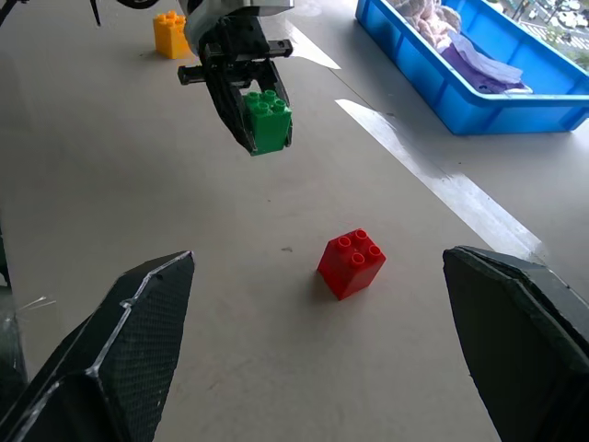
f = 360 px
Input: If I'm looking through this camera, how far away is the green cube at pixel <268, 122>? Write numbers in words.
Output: twenty-five centimetres
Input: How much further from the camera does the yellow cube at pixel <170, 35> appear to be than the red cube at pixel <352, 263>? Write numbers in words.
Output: sixteen centimetres
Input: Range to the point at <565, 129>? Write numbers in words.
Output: forty-seven centimetres
